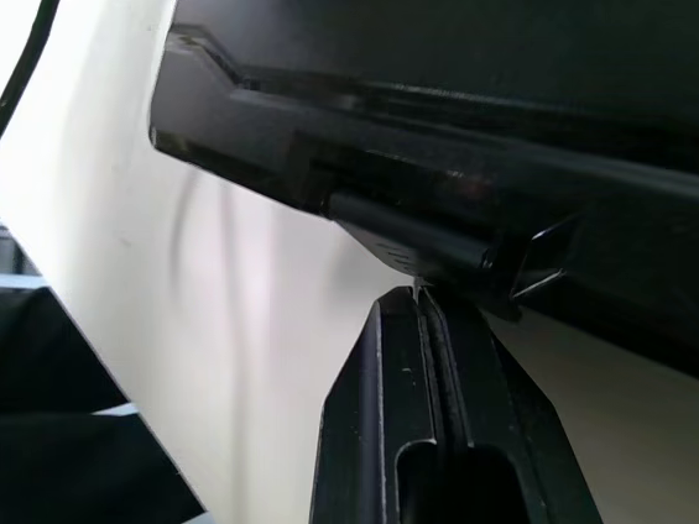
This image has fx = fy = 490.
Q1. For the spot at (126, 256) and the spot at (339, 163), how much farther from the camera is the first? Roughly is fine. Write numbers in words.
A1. Twelve centimetres

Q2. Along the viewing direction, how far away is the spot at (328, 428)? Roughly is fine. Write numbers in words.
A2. Six centimetres

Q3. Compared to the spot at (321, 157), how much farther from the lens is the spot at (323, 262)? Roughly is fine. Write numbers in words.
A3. Five centimetres

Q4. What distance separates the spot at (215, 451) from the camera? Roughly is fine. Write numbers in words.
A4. Fifteen centimetres

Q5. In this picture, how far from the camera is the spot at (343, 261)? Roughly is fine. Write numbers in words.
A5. Twelve centimetres

